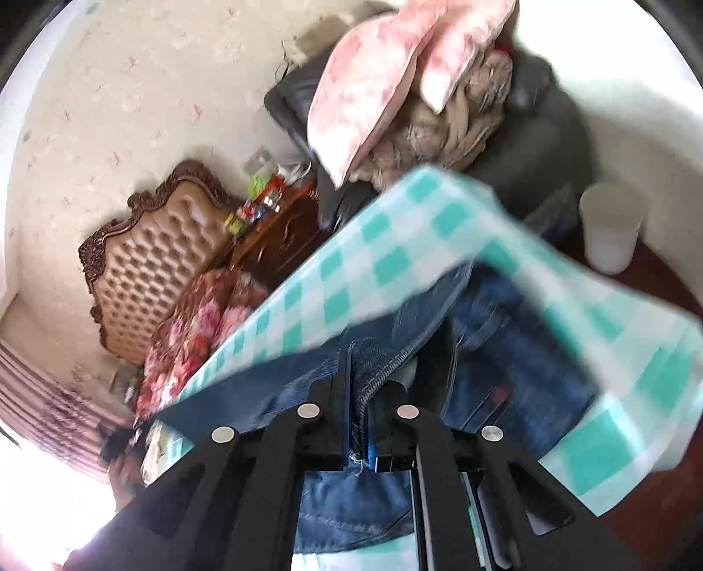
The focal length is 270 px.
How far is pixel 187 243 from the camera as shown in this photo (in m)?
1.413

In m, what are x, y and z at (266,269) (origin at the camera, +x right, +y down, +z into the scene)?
(-0.410, -0.102, 1.222)

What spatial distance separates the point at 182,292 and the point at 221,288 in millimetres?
601

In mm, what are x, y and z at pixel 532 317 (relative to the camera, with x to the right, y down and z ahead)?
(160, 24, 204)

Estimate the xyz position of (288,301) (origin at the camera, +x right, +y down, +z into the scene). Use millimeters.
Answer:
(-136, 23, 561)

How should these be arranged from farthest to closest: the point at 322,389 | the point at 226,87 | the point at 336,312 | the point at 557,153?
1. the point at 226,87
2. the point at 557,153
3. the point at 336,312
4. the point at 322,389

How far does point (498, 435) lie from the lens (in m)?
0.066

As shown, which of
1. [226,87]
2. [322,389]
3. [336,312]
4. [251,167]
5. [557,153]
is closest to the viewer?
[322,389]

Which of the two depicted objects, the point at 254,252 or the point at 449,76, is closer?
the point at 449,76

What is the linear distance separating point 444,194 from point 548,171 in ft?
1.485

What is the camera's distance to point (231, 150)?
4.000 ft

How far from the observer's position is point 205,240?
142.9 cm

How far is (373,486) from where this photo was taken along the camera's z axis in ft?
0.719

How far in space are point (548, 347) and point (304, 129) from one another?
1182 millimetres

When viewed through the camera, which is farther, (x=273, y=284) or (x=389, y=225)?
(x=273, y=284)

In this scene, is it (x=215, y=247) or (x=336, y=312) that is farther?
(x=215, y=247)

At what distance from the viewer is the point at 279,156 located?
1.295 meters

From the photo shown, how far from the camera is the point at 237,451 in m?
0.065

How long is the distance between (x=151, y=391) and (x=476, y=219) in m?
1.903

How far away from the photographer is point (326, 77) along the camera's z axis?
61.4 centimetres

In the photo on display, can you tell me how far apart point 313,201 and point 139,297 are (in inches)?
61.52

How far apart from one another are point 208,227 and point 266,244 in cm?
54.0

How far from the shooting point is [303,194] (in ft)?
3.476
